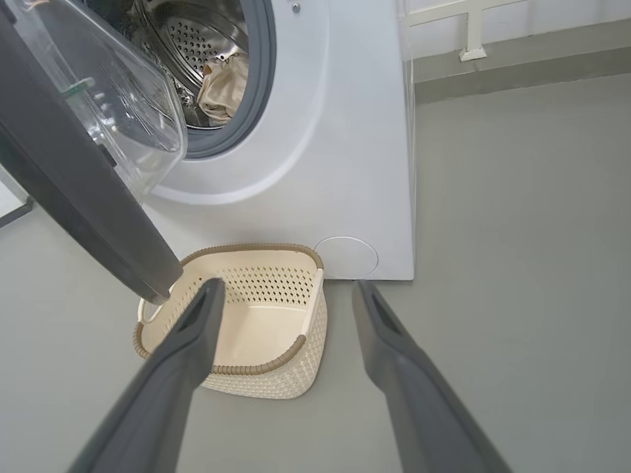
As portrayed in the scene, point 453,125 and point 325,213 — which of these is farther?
point 453,125

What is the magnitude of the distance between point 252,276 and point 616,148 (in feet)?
2.471

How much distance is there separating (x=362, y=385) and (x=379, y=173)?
280 mm

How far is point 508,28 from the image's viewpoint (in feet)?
3.248

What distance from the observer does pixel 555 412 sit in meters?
0.373

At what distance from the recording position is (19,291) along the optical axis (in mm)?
849

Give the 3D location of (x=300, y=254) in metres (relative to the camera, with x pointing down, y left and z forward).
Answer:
(0.028, 0.023, 0.494)

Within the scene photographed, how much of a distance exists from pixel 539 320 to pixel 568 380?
82 mm

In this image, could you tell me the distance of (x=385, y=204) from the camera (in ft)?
1.423

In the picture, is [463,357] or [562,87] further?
[562,87]

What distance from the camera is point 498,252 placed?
55.4 centimetres

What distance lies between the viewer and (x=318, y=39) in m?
0.325

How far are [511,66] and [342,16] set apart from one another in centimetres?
85.5

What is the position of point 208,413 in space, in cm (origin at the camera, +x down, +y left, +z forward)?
(26.1, 15.7, 45.7)

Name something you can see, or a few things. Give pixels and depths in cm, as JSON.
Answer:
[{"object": "cream perforated plastic basket", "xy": [279, 380], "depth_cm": 38.0}]

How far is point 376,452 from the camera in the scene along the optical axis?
14.92 inches

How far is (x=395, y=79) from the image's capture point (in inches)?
12.80

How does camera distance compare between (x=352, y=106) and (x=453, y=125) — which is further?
(x=453, y=125)
